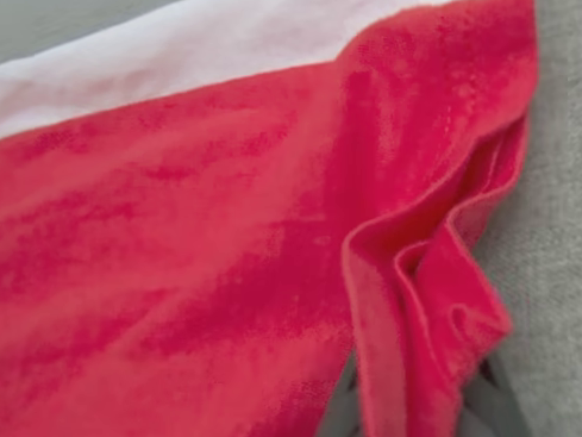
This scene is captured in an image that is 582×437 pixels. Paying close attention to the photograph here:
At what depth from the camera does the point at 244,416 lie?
9.2 centimetres

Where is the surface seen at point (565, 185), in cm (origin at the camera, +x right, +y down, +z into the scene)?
(4.6, -0.6, 9.4)

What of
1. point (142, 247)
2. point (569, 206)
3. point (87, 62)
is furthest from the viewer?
point (87, 62)

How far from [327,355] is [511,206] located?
0.131ft

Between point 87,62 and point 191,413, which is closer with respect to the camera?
point 191,413

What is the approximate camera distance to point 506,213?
0.096 meters

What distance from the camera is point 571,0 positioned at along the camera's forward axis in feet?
0.408

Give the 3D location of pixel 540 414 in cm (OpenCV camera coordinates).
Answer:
(3.3, 2.7, 7.4)

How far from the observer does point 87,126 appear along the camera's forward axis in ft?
0.515

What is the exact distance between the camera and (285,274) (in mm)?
106

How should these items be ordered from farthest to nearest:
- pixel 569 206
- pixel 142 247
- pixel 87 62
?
pixel 87 62
pixel 142 247
pixel 569 206

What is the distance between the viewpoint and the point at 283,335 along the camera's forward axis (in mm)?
100

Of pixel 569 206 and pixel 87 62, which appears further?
pixel 87 62

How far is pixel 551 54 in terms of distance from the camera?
0.116 meters

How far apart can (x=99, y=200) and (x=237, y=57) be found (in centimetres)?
4.5

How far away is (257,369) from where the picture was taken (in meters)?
0.097

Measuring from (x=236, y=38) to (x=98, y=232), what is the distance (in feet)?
0.181

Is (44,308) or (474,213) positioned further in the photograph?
(44,308)

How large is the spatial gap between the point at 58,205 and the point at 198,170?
1.29 inches

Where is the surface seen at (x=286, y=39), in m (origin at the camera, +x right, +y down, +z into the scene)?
(-0.001, -0.042, 0.143)

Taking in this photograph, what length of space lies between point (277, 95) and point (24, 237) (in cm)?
6.3

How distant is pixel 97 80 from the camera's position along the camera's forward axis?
160 mm

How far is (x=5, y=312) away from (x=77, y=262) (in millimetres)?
19
